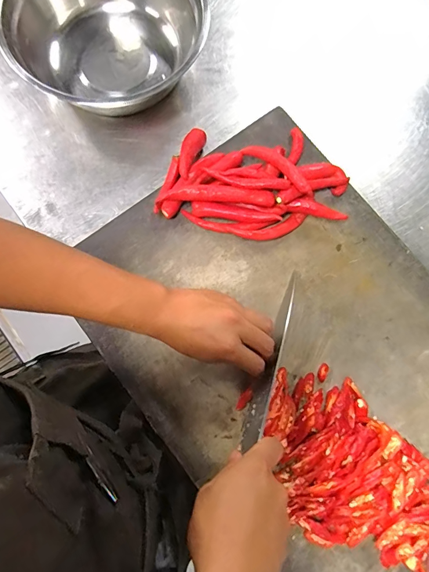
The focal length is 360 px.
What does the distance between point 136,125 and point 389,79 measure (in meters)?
0.378

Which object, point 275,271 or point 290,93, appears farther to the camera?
point 290,93

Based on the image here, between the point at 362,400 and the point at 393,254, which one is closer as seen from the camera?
the point at 362,400

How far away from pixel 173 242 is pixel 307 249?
167 mm

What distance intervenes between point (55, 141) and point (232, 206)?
258 mm

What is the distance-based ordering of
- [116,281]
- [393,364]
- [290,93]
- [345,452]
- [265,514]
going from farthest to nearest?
[290,93] → [393,364] → [345,452] → [116,281] → [265,514]

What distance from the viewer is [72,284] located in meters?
0.326

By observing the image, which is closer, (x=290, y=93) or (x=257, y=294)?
(x=257, y=294)

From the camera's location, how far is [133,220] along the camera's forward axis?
1.487 feet

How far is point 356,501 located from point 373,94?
0.531 m

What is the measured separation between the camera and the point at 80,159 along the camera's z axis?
0.486 metres

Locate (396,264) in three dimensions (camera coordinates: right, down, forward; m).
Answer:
(0.227, -0.026, 0.455)

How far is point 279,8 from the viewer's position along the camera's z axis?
0.549m

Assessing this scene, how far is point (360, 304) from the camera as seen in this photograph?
1.457 ft

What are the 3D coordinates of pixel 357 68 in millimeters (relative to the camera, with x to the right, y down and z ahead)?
(213, -324, 541)

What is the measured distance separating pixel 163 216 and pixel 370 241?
0.858ft

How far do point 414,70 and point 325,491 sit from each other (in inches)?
23.06

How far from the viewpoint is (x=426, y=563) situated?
0.386 meters

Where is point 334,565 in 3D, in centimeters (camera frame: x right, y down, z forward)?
(12.9, 30.0, 39.1)

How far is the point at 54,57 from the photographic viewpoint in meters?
0.490

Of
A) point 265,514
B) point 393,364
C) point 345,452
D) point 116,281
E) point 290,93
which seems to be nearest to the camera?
point 265,514

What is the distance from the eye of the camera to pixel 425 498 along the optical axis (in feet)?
1.263

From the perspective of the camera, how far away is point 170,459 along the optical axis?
45.7 centimetres
